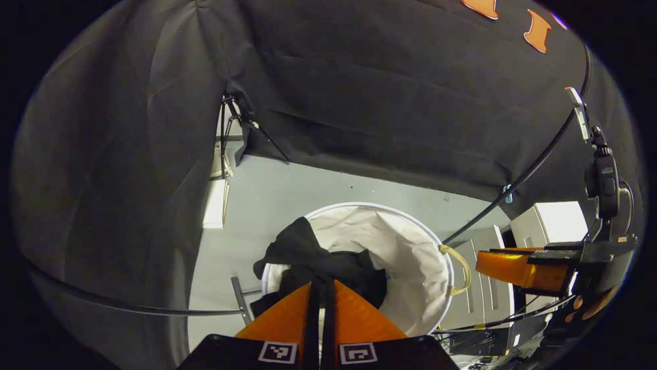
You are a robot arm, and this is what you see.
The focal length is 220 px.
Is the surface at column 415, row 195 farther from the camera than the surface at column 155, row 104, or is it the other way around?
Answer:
the surface at column 415, row 195
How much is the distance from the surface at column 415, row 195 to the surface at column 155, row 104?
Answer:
127.8 cm
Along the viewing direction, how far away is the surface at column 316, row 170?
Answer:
110.1 cm
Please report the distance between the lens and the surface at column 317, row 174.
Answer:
108.8 cm
